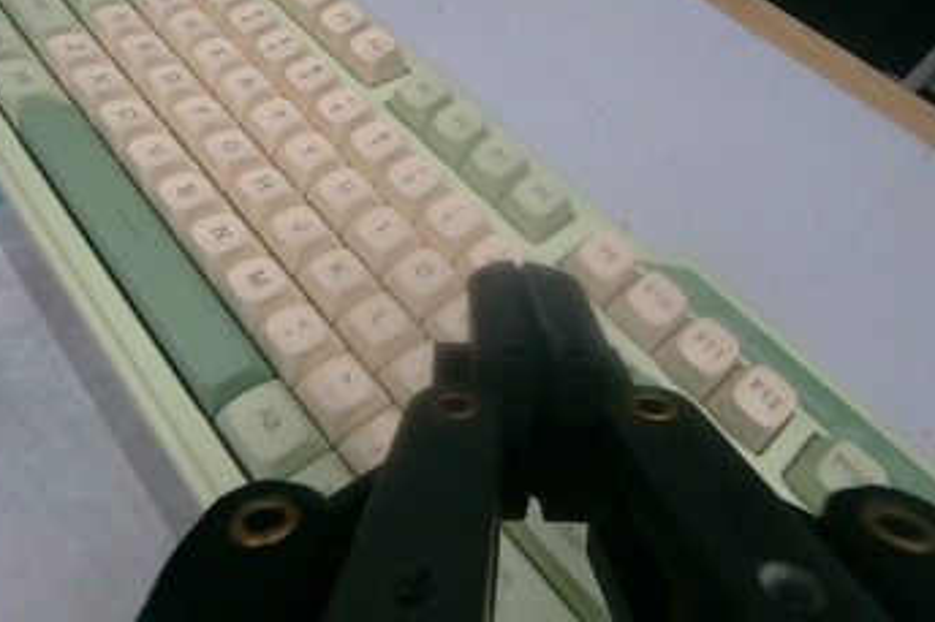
**From this view, does the green space bar appear narrower than 3 centimeters?**
Yes

**Toward which side of the image, left or right, must the keyboard located at (267,186) move to be horizontally centred?**
Right

**Which way, up or down in the image, would the keyboard located at (267,186) have to slide to end up at the green space bar?**
Down

